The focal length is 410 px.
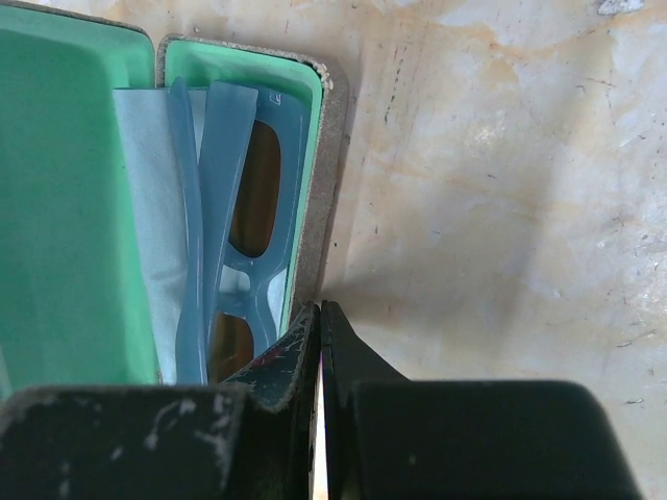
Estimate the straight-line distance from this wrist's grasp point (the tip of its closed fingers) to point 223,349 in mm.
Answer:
44

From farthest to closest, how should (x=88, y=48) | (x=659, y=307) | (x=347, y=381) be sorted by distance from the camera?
1. (x=88, y=48)
2. (x=659, y=307)
3. (x=347, y=381)

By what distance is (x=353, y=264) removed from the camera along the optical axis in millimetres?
141

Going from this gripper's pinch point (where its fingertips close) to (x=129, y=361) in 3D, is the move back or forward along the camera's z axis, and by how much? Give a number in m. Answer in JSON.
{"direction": "forward", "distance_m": 0.028}

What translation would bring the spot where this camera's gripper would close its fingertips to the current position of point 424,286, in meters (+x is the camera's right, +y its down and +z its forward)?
(0.033, -0.009, -0.018)

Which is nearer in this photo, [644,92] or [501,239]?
[644,92]

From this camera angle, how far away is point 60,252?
0.137 metres

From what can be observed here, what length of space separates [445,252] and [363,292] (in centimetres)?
3.3

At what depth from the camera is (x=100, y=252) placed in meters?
0.149

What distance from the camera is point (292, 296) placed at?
136 millimetres

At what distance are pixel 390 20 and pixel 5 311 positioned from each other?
0.483ft

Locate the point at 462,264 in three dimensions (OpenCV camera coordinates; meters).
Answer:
(0.039, 0.003, 0.123)

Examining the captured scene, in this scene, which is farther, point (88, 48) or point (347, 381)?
point (88, 48)

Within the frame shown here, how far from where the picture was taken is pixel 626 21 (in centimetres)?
8.9

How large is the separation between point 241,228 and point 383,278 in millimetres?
53

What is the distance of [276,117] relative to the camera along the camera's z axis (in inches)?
4.99

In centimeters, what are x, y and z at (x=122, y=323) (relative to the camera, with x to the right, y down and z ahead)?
(-8.7, 2.9, 16.7)

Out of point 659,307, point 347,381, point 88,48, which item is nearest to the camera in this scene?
point 347,381

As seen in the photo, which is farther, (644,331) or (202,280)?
(202,280)

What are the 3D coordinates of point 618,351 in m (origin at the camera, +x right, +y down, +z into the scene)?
(0.077, 0.027, 0.109)

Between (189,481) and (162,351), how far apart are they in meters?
0.140

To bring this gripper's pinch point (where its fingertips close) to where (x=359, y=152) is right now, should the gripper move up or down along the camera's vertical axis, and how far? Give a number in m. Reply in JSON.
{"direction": "up", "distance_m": 0.052}

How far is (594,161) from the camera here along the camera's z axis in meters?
0.100

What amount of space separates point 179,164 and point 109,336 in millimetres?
81

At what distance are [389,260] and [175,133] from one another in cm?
8.0

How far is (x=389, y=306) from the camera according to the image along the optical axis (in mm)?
140

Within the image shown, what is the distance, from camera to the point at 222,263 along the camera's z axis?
13.7 centimetres
